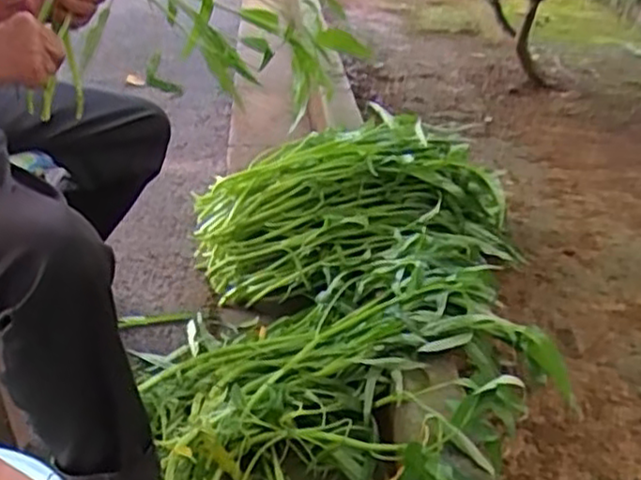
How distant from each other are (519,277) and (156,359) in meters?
0.636

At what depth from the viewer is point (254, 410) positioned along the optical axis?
972mm

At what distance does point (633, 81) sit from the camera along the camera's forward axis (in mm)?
2068

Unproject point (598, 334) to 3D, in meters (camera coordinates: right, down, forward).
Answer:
(0.446, 0.151, 1.174)

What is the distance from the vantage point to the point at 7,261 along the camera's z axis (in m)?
0.599

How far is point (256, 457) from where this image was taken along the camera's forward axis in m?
0.974

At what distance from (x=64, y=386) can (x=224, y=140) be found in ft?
4.001

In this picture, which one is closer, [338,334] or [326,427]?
[326,427]

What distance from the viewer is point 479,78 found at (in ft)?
6.685

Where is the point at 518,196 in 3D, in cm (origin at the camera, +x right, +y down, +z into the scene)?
(40.7, -9.0, 148.5)

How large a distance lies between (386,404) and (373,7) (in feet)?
6.454

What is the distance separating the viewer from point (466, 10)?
2.351 m

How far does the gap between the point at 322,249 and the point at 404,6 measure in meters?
1.553

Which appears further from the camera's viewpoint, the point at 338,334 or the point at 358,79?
the point at 358,79

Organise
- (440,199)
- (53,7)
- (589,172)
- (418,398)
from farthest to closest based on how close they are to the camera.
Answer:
1. (589,172)
2. (440,199)
3. (418,398)
4. (53,7)

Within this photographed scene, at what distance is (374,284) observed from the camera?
3.664ft

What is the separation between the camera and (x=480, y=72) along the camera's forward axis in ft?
6.790

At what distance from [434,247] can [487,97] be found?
96.1 centimetres

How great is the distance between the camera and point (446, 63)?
82.74 inches

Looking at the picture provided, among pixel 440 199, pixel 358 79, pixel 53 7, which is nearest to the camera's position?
pixel 53 7

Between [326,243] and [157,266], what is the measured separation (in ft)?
1.166

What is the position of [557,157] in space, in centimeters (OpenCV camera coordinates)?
(55.8, -19.7, 170.1)

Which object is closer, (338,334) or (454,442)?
(454,442)
